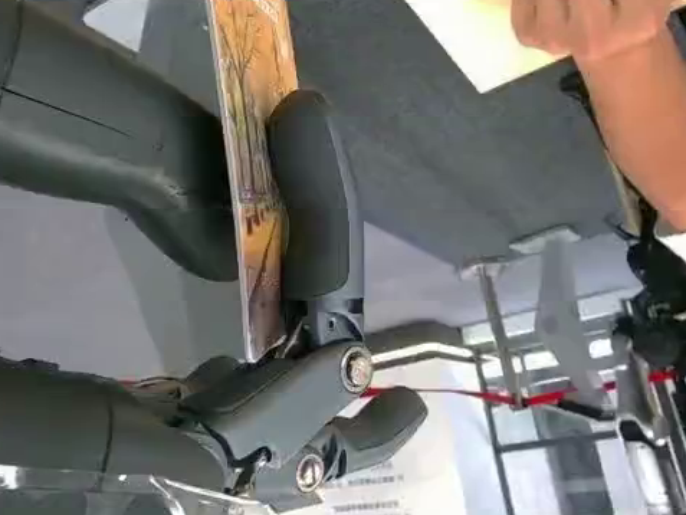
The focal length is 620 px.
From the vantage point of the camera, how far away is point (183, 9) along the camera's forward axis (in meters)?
1.27

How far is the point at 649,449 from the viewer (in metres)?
1.74

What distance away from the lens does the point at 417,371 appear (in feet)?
16.64

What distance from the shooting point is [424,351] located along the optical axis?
509.3cm

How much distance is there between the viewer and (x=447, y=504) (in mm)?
4799

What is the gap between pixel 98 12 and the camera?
130.8cm

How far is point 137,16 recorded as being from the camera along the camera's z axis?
4.373 ft

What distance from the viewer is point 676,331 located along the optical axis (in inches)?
64.04
